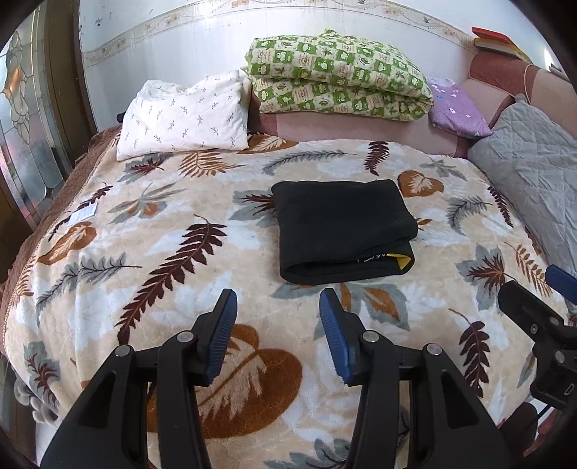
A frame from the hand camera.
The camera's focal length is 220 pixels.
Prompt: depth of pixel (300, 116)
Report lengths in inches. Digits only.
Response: 21.8

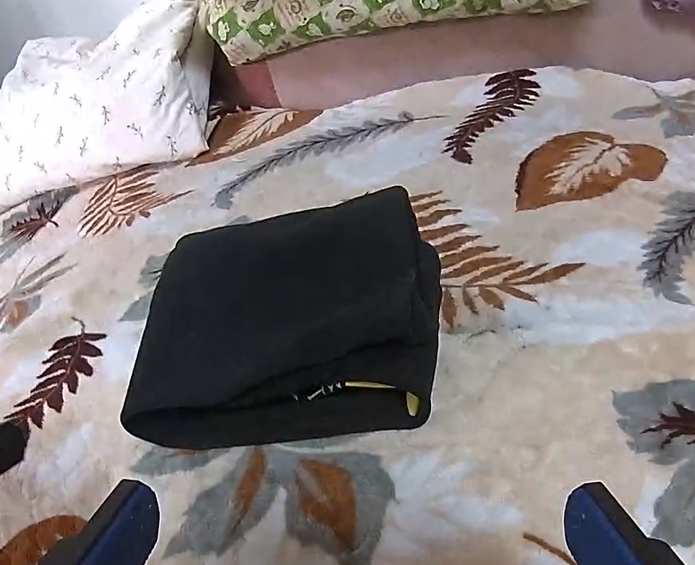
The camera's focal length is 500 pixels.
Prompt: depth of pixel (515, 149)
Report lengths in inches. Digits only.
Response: 16.5

